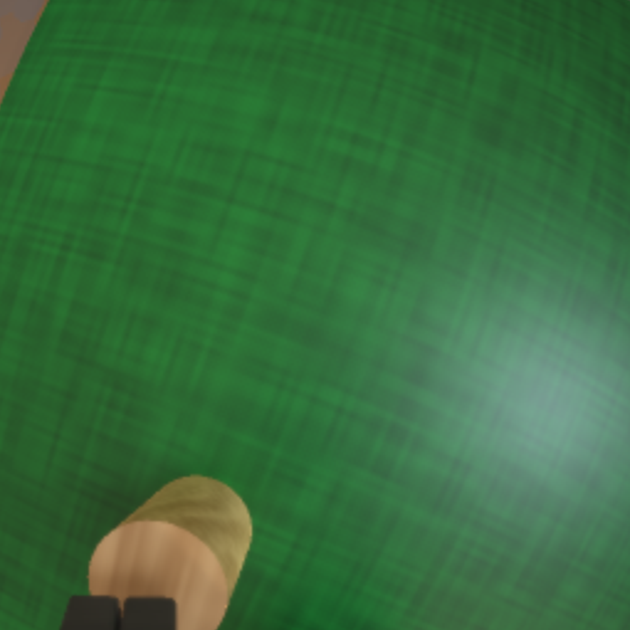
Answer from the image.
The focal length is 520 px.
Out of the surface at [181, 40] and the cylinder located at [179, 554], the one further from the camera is the surface at [181, 40].
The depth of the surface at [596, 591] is 14 cm.
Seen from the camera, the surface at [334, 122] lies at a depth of 15 cm.
